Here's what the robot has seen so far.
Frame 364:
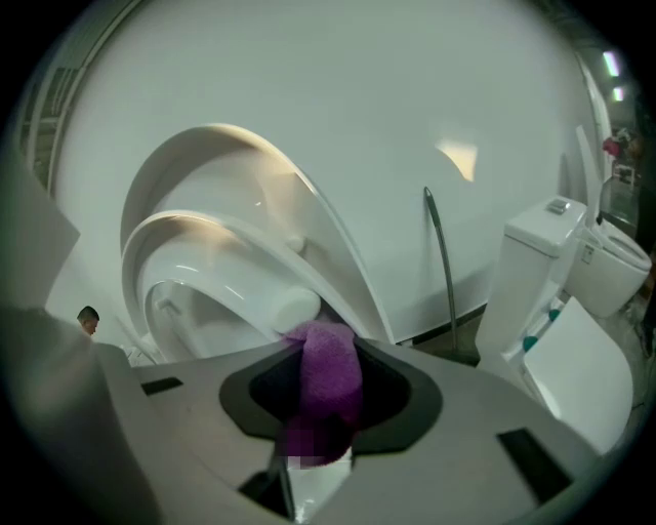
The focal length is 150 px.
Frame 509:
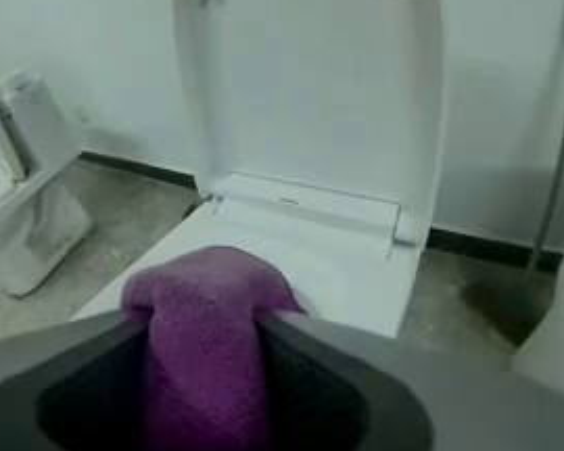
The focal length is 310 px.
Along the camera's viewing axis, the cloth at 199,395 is 3.4 inches out.
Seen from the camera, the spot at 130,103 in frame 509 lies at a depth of 44.0 inches.
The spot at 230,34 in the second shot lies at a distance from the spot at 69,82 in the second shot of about 49.6 inches.
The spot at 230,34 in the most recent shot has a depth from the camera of 16.4 inches.
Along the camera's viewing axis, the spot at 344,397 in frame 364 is 3.1 inches out.
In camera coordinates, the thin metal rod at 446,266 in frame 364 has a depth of 19.3 inches.
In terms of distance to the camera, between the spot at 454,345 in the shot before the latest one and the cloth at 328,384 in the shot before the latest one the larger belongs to the spot at 454,345 in the shot before the latest one.
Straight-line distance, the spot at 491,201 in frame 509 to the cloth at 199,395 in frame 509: 37.1 inches.
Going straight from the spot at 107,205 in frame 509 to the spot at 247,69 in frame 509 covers 48.3 inches.
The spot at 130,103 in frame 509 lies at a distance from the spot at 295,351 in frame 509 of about 51.5 inches.
